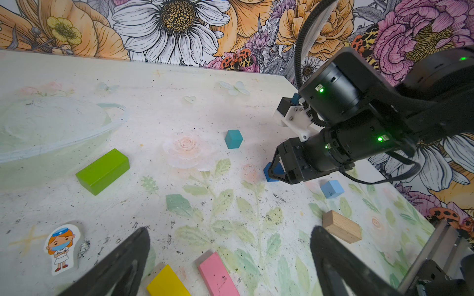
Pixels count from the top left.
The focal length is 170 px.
Question: Up or down in my own frame, to aim at the yellow oblong wooden brick at pixel (167, 283)?
A. up
B. down
Answer: B

Question: In order to align with the yellow oblong wooden brick at pixel (167, 283), should the arm translate left or right?
A. left
B. right
Answer: A

Question: Advance the TCP 2 centimetres along its approach direction: would it remain short of the yellow oblong wooden brick at pixel (167, 283)?
A. No
B. Yes
Answer: B

